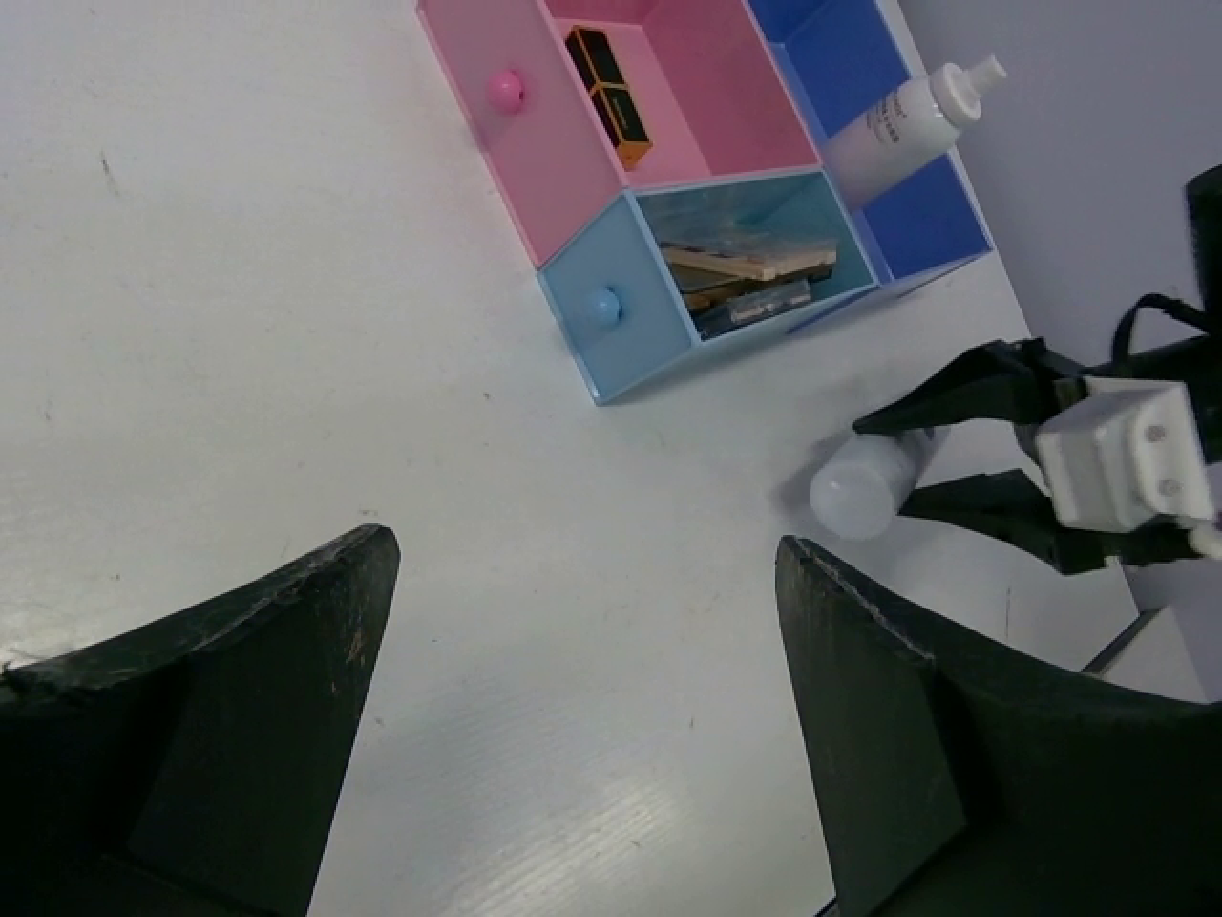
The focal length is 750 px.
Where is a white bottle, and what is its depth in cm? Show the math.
Pixel: (919, 123)
Opposite edges: (894, 89), (937, 155)
Apparent size = √((937 - 894)² + (155 - 89)²) = 79 px
Real size ≈ 4.3 cm
Depth = focal length · real size / apparent size = 750 · 4.3 / 79 = 40.8 cm
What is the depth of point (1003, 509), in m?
0.359
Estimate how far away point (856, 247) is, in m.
0.421
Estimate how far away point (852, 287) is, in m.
0.426
